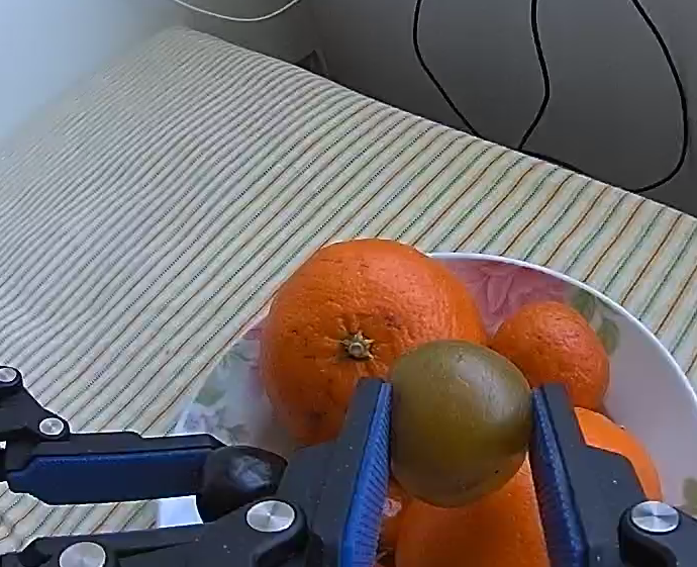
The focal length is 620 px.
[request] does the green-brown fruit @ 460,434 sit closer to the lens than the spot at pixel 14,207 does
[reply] yes
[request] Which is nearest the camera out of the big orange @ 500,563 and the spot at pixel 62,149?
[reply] the big orange @ 500,563
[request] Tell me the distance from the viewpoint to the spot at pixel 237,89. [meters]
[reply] 0.404 m
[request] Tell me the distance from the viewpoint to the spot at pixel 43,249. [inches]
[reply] 13.7 in
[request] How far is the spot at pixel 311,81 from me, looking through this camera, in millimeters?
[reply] 389 mm
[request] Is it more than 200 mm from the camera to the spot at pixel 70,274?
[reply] yes
